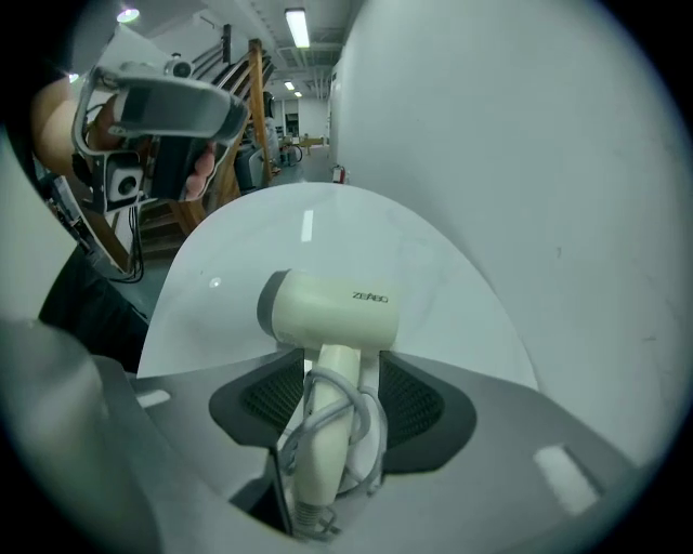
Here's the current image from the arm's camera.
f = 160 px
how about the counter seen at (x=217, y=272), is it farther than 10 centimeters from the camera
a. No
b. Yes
b
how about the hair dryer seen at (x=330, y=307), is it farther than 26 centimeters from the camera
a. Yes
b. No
b
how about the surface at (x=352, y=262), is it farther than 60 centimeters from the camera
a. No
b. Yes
a
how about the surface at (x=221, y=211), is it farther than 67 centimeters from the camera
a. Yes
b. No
b
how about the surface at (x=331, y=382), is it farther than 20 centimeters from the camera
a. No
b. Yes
a
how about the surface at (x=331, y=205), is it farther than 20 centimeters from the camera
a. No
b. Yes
b
